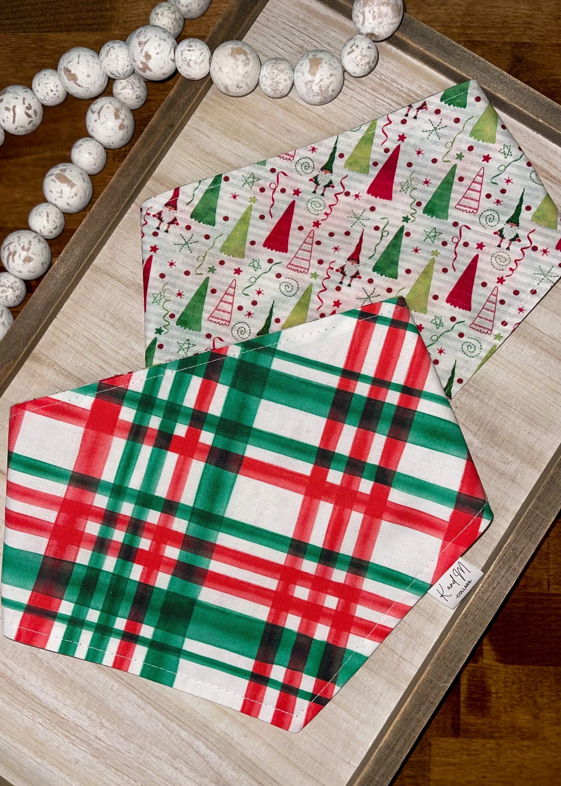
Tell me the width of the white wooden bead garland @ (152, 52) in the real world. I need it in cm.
Around 2.6 cm across.
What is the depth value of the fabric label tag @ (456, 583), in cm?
40.8 cm or so.
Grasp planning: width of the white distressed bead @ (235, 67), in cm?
Looks like 2.5 cm.
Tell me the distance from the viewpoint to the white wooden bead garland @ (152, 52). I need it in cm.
Looks like 42.1 cm.
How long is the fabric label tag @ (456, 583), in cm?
It measures roughly 2.2 cm.
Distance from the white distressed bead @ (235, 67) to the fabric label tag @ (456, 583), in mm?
My estimate is 250 mm.
